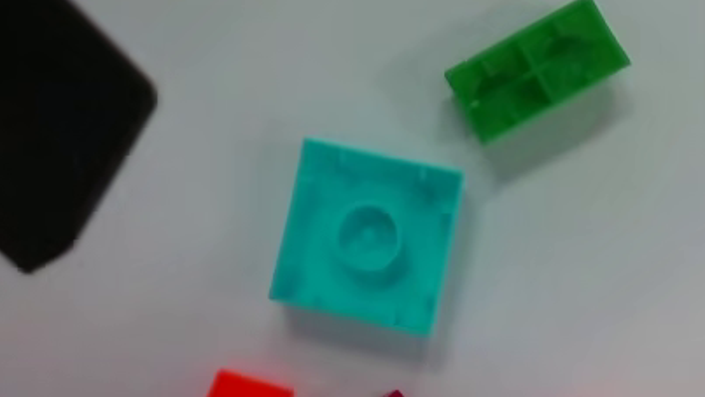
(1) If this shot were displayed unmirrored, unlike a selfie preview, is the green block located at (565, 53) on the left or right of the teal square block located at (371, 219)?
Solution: right
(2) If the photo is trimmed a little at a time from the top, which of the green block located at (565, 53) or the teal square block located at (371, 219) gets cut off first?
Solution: the green block
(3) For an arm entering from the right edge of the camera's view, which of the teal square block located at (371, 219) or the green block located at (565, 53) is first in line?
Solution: the green block
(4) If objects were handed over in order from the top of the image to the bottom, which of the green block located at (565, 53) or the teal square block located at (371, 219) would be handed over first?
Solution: the green block
